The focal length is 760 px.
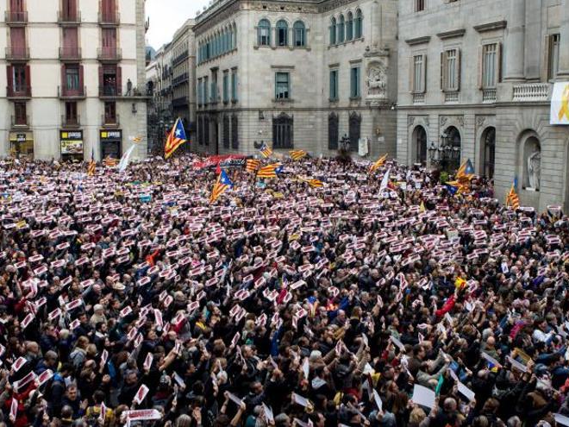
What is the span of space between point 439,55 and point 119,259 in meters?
31.8

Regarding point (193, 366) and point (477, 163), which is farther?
point (477, 163)

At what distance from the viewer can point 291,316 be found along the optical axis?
14.7m

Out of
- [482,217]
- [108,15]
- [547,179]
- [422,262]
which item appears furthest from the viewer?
[108,15]

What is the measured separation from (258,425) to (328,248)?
11.8m

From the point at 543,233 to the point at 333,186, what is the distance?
13070 millimetres

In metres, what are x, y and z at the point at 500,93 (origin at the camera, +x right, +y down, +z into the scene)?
(10.40, -5.77, 36.82)

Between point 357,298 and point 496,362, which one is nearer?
point 496,362

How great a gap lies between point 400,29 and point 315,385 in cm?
4170

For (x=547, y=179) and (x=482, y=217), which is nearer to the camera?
(x=482, y=217)

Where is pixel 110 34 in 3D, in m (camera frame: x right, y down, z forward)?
(-13.85, -14.29, 60.80)

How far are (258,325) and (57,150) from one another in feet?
165

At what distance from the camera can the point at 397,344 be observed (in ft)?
44.0

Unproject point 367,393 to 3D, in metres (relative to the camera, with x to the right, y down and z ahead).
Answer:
(1.26, 2.73, 11.59)

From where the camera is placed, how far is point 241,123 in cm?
6699

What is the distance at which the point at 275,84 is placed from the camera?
66.2 meters

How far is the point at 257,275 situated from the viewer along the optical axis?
18.5 meters

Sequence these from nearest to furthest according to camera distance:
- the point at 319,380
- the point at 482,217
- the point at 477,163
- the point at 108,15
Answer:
1. the point at 319,380
2. the point at 482,217
3. the point at 477,163
4. the point at 108,15

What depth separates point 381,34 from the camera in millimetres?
56494

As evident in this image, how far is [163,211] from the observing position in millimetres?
27282

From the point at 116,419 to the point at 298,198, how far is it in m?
20.3

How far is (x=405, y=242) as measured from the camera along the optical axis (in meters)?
21.4

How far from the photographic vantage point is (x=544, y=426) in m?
9.78
